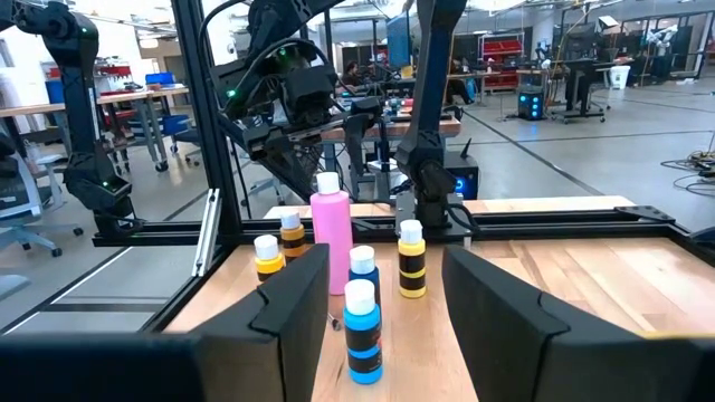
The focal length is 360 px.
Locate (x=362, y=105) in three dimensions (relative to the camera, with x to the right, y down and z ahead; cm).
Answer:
(0.9, -12.2, 47.8)

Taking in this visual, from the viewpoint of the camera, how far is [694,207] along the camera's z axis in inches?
100.02

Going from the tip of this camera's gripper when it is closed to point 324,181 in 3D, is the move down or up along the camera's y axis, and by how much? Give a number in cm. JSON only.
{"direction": "up", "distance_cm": 3.9}

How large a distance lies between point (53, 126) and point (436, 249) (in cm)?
437.0

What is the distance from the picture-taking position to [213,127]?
1.940 feet

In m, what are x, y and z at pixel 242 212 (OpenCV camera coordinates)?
(-0.226, 0.030, 0.724)

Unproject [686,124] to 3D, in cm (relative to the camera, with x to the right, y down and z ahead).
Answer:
(426.2, -94.5, 464.1)

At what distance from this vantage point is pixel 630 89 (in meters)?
5.213

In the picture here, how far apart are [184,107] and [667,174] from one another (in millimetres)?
5729

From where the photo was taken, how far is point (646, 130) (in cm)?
457.3

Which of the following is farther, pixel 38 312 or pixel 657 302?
pixel 38 312

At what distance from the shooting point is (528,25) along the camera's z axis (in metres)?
5.047

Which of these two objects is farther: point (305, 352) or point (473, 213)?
point (473, 213)

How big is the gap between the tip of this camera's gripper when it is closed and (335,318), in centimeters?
36.1

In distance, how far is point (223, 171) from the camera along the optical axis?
0.617 metres

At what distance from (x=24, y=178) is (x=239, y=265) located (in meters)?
2.916

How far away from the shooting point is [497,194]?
301.3 centimetres

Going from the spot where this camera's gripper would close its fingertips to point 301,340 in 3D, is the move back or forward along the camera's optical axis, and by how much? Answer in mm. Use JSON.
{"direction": "back", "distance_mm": 37}

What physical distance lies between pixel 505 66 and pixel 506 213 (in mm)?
5365

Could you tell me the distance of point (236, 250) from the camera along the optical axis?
25.39 inches

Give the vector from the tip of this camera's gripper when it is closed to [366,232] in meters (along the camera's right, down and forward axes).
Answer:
(0.008, 0.042, 0.518)

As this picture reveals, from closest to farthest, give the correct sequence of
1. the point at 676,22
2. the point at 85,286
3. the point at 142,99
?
the point at 85,286 → the point at 142,99 → the point at 676,22

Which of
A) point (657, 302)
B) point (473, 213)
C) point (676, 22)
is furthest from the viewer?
point (676, 22)

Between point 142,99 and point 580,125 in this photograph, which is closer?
point 142,99

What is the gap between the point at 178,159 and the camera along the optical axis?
5.134 m

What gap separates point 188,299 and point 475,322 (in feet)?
1.702

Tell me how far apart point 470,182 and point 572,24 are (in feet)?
13.507
